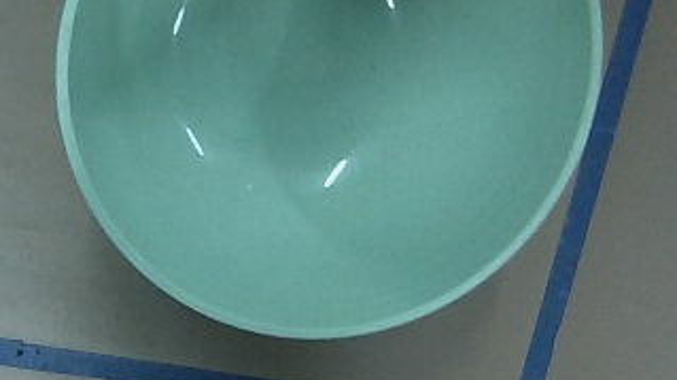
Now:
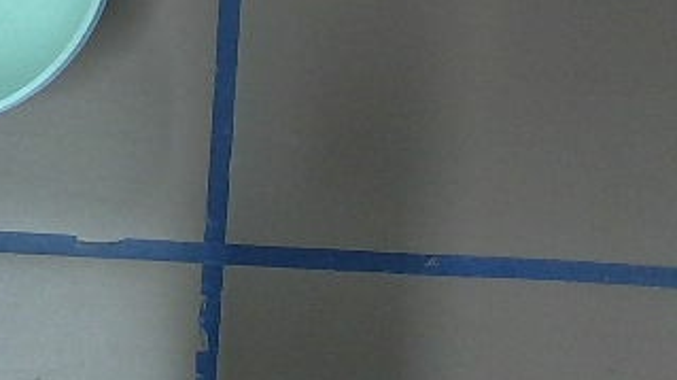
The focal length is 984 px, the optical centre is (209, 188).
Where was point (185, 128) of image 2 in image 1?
[515, 285]
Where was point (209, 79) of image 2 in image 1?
[554, 232]
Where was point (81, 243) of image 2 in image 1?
out of view
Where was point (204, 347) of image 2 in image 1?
out of view
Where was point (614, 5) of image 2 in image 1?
out of view
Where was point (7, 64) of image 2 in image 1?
[353, 215]
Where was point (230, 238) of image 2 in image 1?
out of view
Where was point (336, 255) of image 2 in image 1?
out of view
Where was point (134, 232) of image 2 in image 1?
out of view
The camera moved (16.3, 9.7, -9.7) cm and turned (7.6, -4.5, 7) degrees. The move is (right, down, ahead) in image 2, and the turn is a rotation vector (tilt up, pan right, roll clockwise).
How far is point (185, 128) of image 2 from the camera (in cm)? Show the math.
In image 1: (515, 285)
Lens distortion: small
With the camera's turn undone = (515, 285) rotated by (-7.6, 4.5, -7) degrees = (627, 379)
Shift in x = 627 - 185 = 442 px
Pixels from centre = 627 - 209 = 418 px
Depth = (focal length * move right - pixels from centre * move ahead) / shift = (984 * 16.3 - 418 * (-9.7)) / 442 = (16039.2 - (-4054.6)) / 442 = 20093.8 / 442 = 45.5 cm
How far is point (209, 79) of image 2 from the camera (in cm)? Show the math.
In image 1: (554, 232)
Lens distortion: small
With the camera's turn undone = (554, 232) rotated by (-7.6, 4.5, -7) degrees = (659, 318)
Shift in x = 659 - 209 = 450 px
Pixels from centre = 659 - 209 = 450 px
Depth = (focal length * move right - pixels from centre * move ahead) / shift = (984 * 16.3 - 450 * (-9.7)) / 450 = (16039.2 - (-4365)) / 450 = 20404.2 / 450 = 45.3 cm
